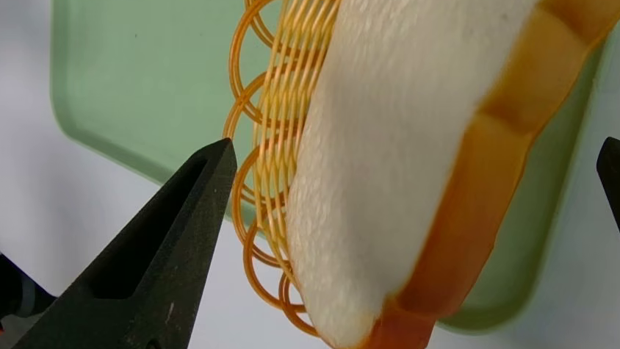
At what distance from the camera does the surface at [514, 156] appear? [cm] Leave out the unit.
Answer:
10.8
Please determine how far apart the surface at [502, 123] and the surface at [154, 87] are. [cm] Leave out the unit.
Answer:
27.2
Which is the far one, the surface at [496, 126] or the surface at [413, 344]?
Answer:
surface at [413, 344]
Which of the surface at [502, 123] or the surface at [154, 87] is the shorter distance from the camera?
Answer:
surface at [502, 123]
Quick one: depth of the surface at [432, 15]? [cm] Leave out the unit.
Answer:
12.1
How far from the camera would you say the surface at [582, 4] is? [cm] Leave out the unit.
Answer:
8.9
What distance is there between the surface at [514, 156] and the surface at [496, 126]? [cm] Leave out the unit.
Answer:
1.0
